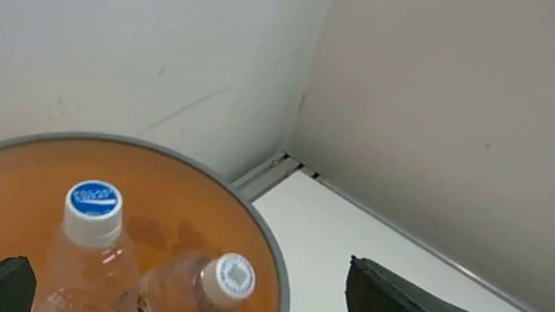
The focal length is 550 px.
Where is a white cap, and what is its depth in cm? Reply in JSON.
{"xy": [226, 278], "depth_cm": 33.5}
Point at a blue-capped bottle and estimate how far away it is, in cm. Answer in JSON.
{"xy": [83, 311], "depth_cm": 35.9}
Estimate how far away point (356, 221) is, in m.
0.786
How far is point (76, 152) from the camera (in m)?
0.408
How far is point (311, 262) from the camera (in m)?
0.707
